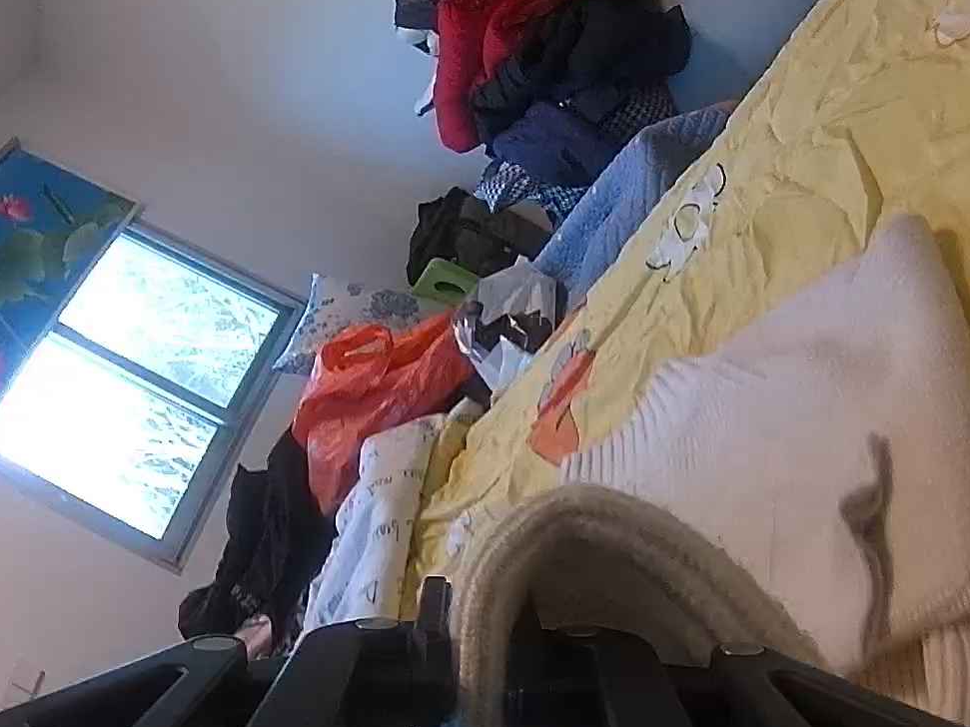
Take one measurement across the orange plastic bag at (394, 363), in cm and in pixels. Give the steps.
Actual span ≈ 33.0 cm
Opposite edges: (306, 451), (448, 311)
Span in pixels = √((448 − 306)² + (451 − 311)²) = 199 px
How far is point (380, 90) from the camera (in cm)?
248.5
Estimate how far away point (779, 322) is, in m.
0.350
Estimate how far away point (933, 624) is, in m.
0.178
